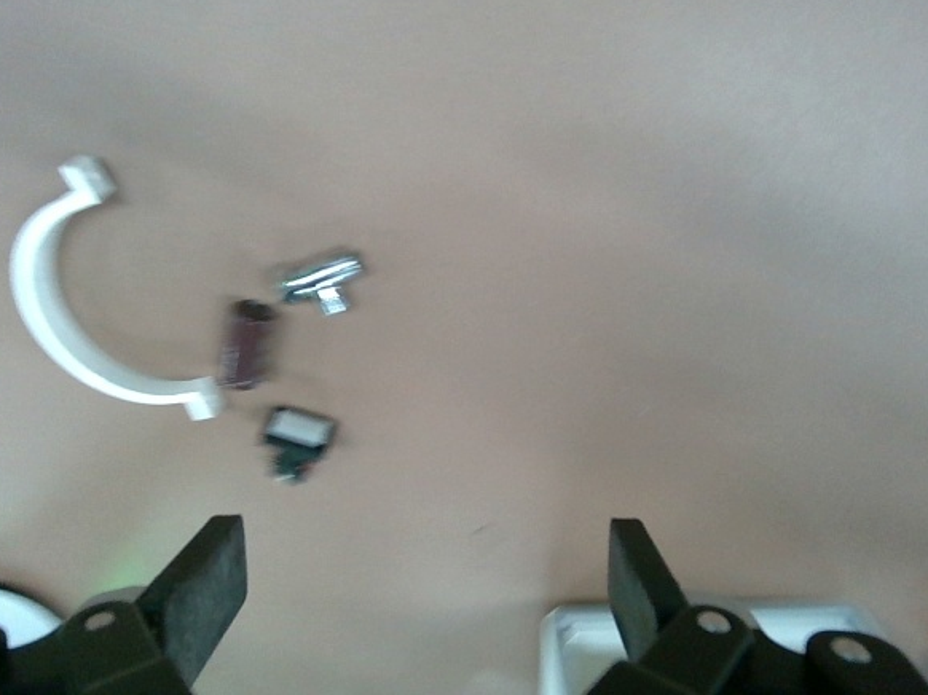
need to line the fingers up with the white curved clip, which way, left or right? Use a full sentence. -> Compared with the jaws, the white curved clip is off to the left.
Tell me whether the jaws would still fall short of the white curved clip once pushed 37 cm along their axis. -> no
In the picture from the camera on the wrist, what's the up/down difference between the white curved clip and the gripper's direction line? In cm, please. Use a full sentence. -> In the gripper's frame, the white curved clip's up/down displacement from the approach line is 4.9 cm up.
